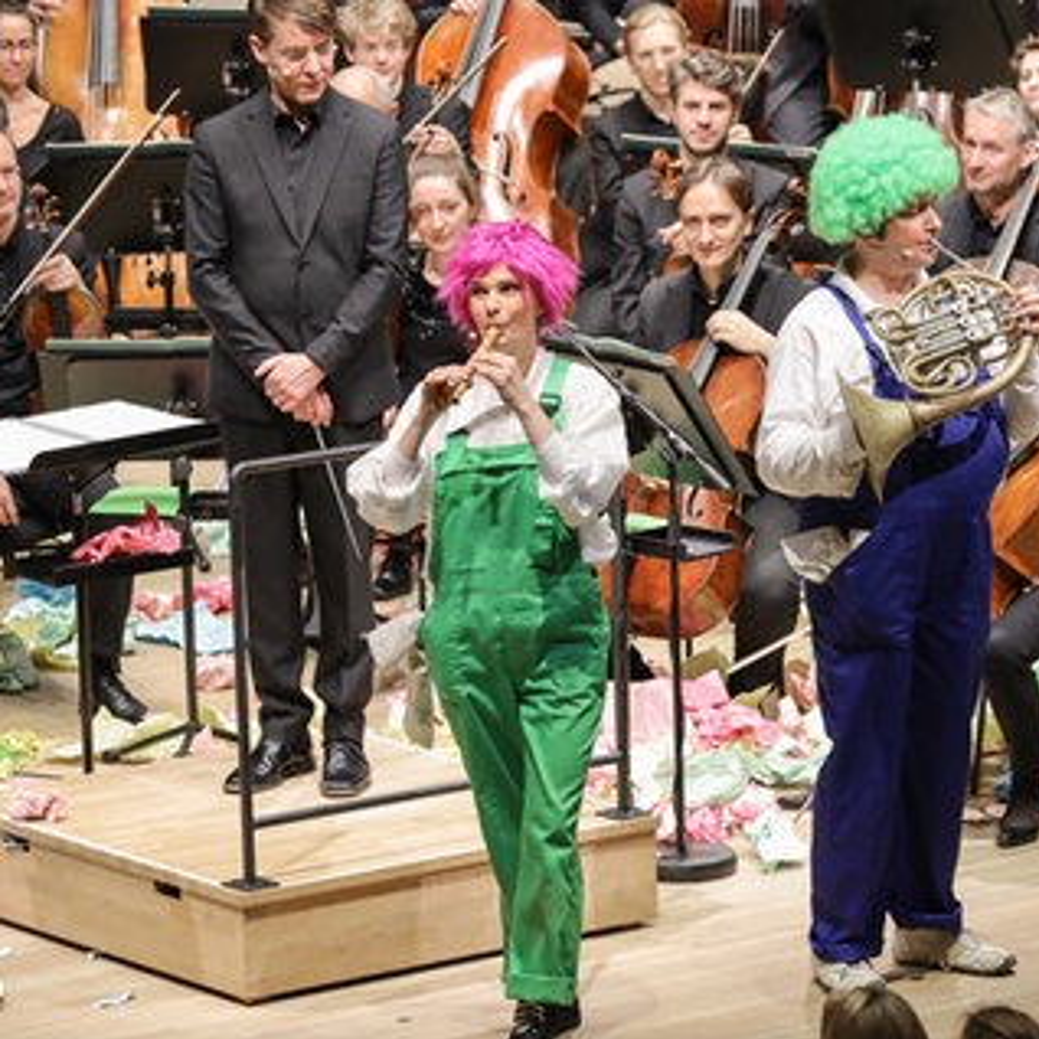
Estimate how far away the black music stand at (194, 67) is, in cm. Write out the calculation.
Opposite edges: (144, 78), (263, 79)
True size ≈ 28.0 cm
Apparent size = √((263 − 144)² + (79 − 78)²) = 119 px
Focal length ≈ 7290 px
Distance = focal length × true size ÷ apparent size = 7290 × 28.0 ÷ 119 = 1715.3 cm
